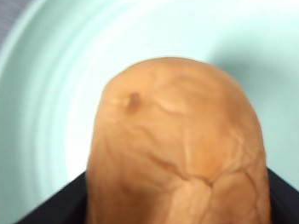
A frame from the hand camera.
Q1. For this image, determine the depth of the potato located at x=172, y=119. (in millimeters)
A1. 93 mm

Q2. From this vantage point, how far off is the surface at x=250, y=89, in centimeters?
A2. 17.2 cm

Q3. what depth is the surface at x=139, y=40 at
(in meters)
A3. 0.182 m

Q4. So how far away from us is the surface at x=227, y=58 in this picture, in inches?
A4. 6.9 in

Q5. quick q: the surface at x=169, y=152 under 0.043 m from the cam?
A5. no

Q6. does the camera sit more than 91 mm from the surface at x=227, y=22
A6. yes

